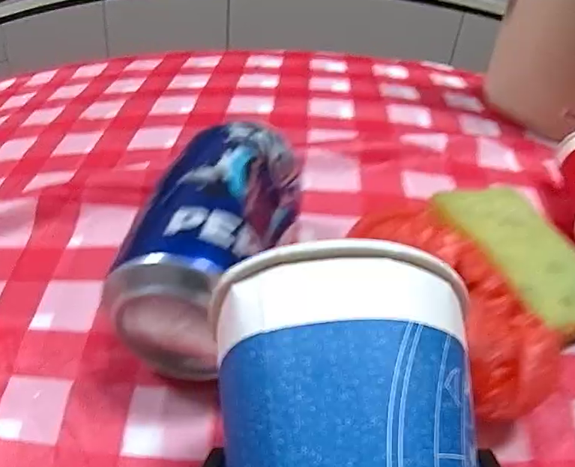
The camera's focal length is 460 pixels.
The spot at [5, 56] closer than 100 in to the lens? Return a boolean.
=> True
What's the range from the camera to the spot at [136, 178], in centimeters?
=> Approximately 26.2 cm.
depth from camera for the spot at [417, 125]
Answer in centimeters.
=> Approximately 35.4 cm.
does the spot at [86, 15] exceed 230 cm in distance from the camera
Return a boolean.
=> False
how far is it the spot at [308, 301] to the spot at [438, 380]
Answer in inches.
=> Approximately 1.2 in.
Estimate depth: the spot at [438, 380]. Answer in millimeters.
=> Approximately 84 mm.
